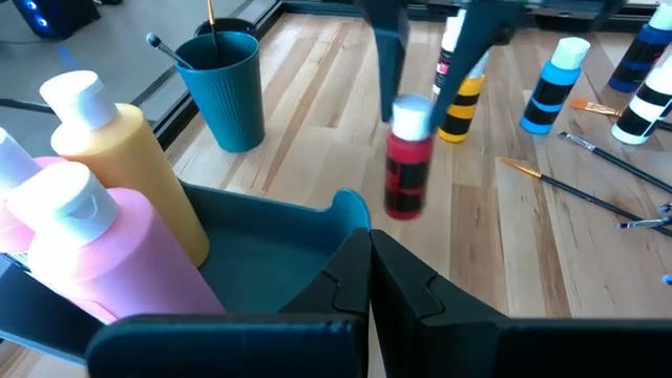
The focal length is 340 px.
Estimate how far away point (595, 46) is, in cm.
52.2
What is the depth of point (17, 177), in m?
0.150
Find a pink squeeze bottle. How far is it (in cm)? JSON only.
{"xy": [108, 257], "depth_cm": 13.5}
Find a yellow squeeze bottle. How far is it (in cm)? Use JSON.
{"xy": [103, 138], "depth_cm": 18.1}
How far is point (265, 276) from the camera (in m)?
0.275
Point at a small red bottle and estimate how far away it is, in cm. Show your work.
Pixel: (410, 135)
Opposite edges: (387, 155), (431, 157)
Apparent size = √((431 - 387)² + (157 - 155)²) = 44 px
Physical size ≈ 3.0 cm
Distance from the camera = focal length × physical size / apparent size = 340 × 3.0 / 44 = 23.2 cm
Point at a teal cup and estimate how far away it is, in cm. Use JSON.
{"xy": [223, 82], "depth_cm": 30.8}
